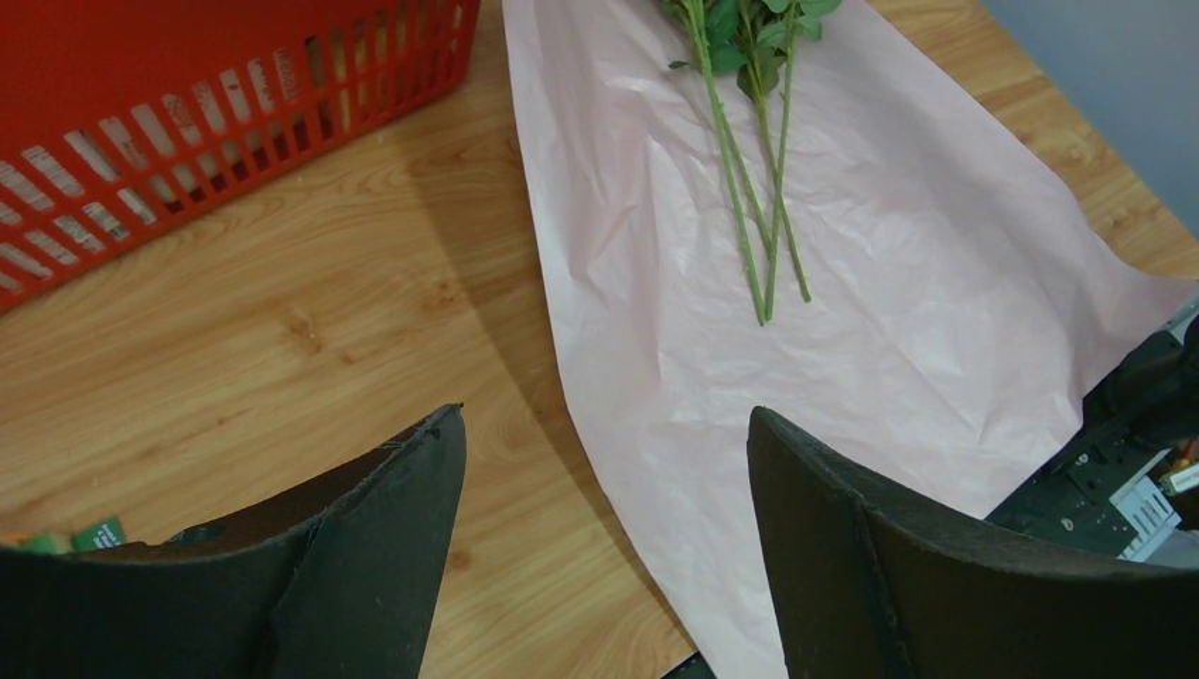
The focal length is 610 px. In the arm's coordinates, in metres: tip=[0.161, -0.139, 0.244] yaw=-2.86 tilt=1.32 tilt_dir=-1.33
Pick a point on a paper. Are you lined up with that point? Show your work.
Paper: pixel (980, 310)
Where the gripper would land if lowered straight down: (527, 536)
Offset right in the image ≈ 0.346 m
Offset up in the image ≈ 0.183 m
Image right, in the arm's axes = (cos(yaw), sin(yaw)) = (cos(-2.86), sin(-2.86)) = (-0.961, -0.278)
Image up, in the arm's axes = (-sin(yaw), cos(yaw)) = (0.278, -0.961)
Move = offset right * image right + offset up * image up = 0.346 * (-0.961, -0.278) + 0.183 * (0.278, -0.961) = (-0.282, -0.272) m
Target = tip + move = (0.161, -0.139) + (-0.282, -0.272) = (-0.121, -0.411) m
Length of the move = sqrt((-0.282)^2 + (-0.272)^2) = 0.392 m
Lined up (within 0.02 m)? 0.392 >= 0.02, so no
